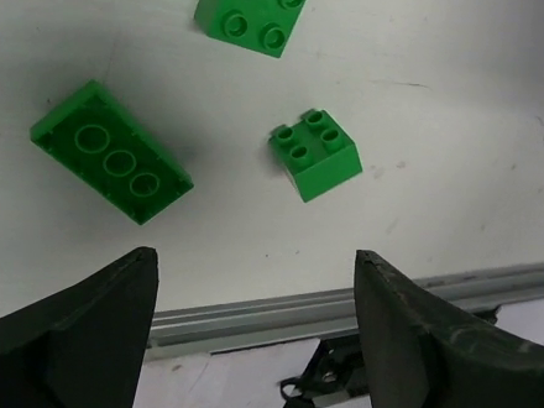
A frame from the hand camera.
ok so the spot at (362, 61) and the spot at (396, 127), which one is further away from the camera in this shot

The spot at (396, 127)

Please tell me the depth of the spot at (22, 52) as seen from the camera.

17.0 cm

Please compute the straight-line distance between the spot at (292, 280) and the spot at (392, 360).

21.8 cm

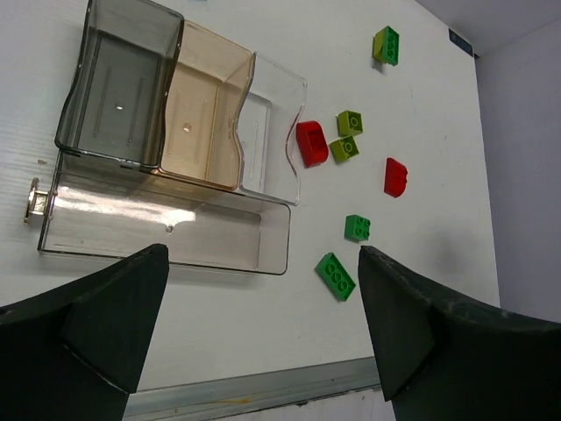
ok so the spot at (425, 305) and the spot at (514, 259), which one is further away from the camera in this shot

The spot at (514, 259)

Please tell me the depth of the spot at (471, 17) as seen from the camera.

77.3 cm

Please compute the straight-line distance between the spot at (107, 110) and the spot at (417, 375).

36.1 cm

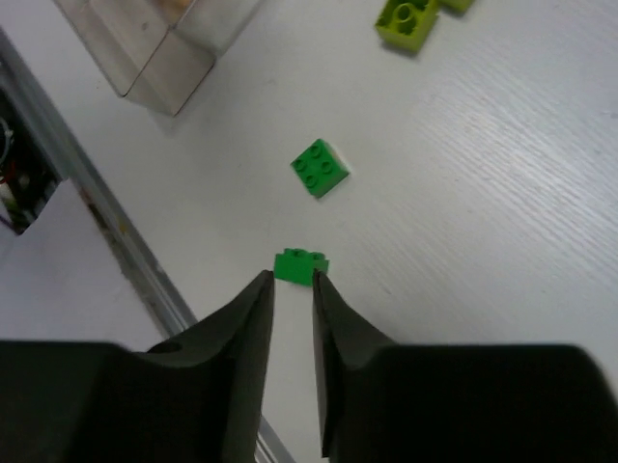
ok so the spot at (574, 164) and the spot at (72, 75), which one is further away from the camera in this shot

The spot at (72, 75)

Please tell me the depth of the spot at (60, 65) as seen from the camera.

47.4 cm

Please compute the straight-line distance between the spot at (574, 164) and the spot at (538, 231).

4.5 cm

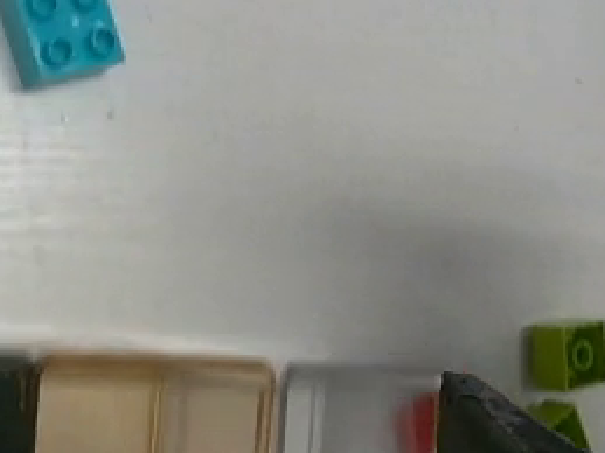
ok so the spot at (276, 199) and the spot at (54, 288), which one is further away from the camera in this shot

The spot at (276, 199)

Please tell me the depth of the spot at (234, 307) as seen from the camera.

35.9 cm

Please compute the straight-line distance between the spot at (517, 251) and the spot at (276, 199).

14.1 cm

